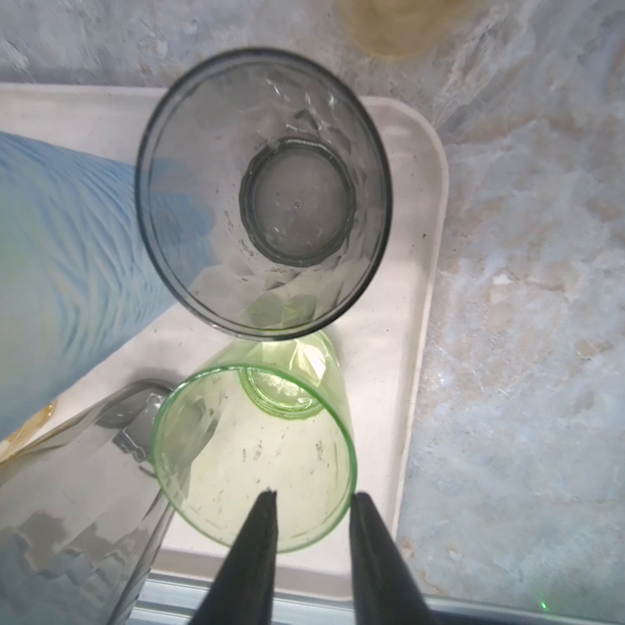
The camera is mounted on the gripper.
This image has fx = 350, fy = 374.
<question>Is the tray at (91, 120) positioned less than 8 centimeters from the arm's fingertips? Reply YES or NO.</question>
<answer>NO</answer>
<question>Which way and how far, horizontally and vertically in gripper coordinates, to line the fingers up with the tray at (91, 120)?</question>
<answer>left 11.3 centimeters, up 9.0 centimeters</answer>
